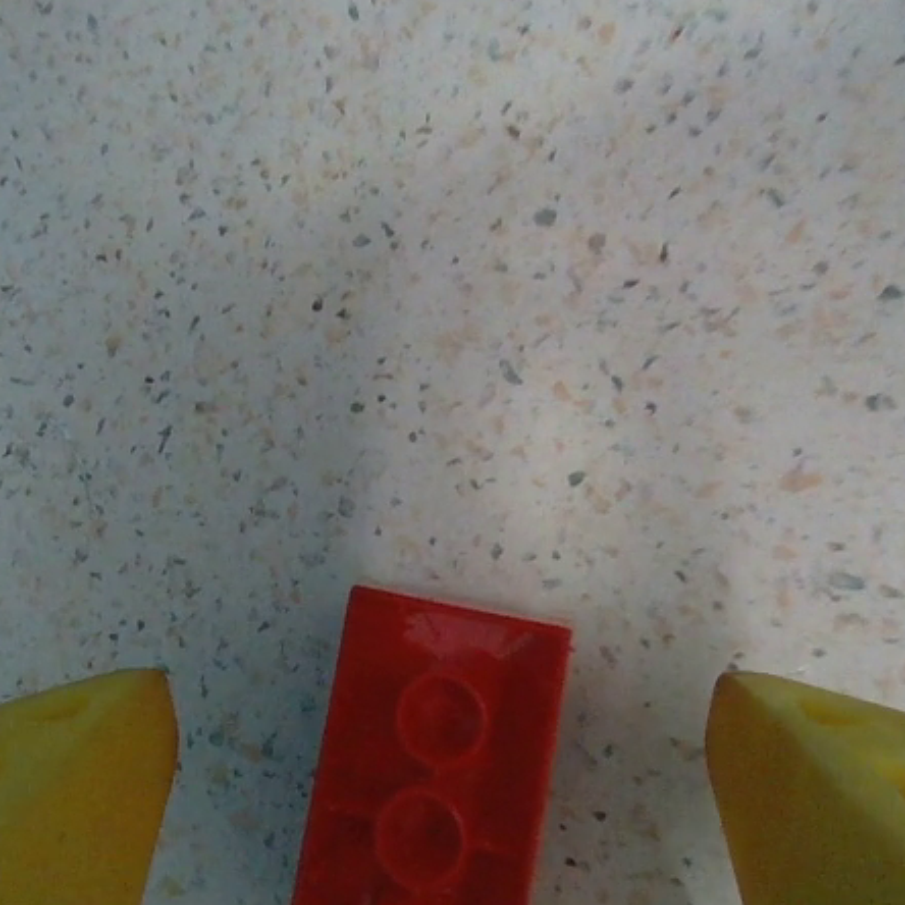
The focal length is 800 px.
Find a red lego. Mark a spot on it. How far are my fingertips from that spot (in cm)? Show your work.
Where the fingertips would meet: pixel (436, 716), depth ≈ 9.3 cm
Red lego: pixel (431, 773), depth ≈ 10.9 cm
Forward = object depth − fingertip depth = 10.9 − 9.3 = 1.6 cm
Right of the fingertips ≈ -0.1 cm
Down from the fingertips ≈ 1.4 cm
Total distance = √(forward² + right² + down²) = √(1.6² + (-0.1)² + 1.4²) = 2.1 cm
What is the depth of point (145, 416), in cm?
15.0
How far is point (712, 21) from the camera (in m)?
0.140
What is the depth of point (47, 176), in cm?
16.5
